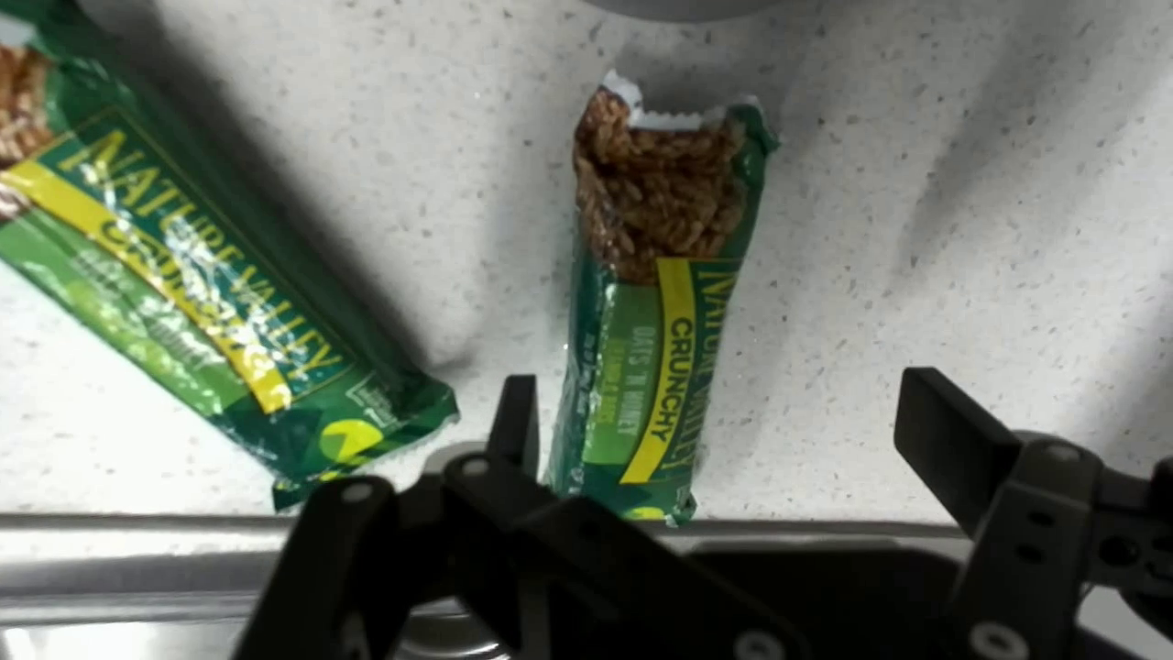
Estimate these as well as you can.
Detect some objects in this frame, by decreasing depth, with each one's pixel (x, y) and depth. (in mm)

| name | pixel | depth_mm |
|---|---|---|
| metal sink | [72, 588] | 195 |
| green granola bar | [667, 204] | 146 |
| green granola bar | [123, 213] | 123 |

